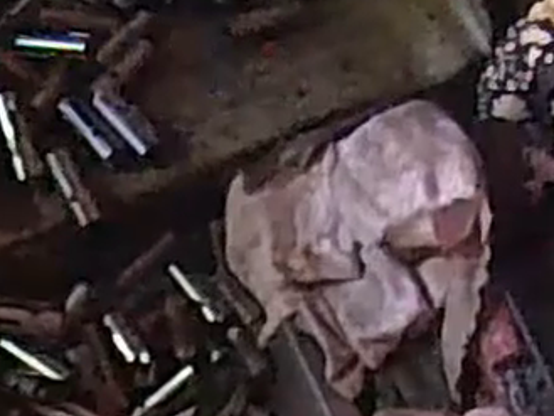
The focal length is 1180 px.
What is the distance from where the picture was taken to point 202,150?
48.9 centimetres

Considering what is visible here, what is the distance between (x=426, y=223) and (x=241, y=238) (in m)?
0.086

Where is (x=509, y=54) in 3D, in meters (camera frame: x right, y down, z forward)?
(0.079, -0.052, 0.398)

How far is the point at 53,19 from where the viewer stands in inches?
20.23

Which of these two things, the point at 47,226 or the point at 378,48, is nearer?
the point at 47,226

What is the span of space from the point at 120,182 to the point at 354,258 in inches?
3.91

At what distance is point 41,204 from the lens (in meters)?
0.471

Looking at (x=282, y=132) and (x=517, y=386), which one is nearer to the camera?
(x=517, y=386)

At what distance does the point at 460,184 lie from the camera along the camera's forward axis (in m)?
0.434

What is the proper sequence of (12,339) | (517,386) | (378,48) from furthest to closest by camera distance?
(378,48) > (12,339) > (517,386)

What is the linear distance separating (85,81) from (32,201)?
0.058 meters

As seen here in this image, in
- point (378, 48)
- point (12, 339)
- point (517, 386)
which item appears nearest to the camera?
point (517, 386)

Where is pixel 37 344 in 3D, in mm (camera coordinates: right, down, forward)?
(-92, 53, 464)

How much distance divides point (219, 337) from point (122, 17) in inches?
5.85

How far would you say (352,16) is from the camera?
1.763 ft

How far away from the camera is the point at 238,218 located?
19.23 inches

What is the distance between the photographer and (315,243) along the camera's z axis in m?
0.483

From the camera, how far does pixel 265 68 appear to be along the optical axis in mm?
518

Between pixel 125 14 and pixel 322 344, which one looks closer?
pixel 322 344

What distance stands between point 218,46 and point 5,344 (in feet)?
0.523

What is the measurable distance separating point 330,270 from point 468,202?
7.0 centimetres

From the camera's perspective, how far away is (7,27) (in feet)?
1.658

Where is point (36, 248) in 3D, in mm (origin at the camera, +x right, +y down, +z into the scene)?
(-94, 16, 469)
